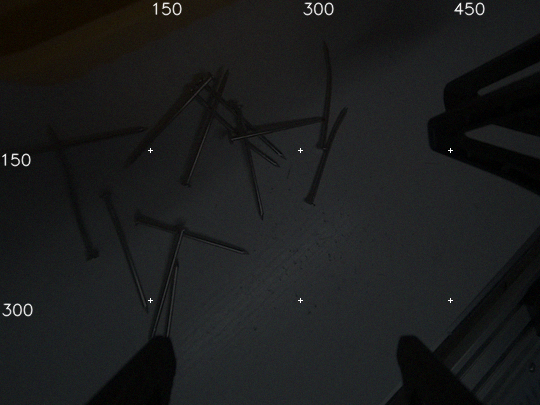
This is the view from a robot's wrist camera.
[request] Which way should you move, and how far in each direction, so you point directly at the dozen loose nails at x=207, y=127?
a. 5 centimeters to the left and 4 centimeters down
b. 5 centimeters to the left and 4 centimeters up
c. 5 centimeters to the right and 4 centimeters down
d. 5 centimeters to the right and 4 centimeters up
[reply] b. 5 centimeters to the left and 4 centimeters up
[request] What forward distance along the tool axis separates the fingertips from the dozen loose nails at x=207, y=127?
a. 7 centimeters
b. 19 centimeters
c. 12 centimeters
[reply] c. 12 centimeters
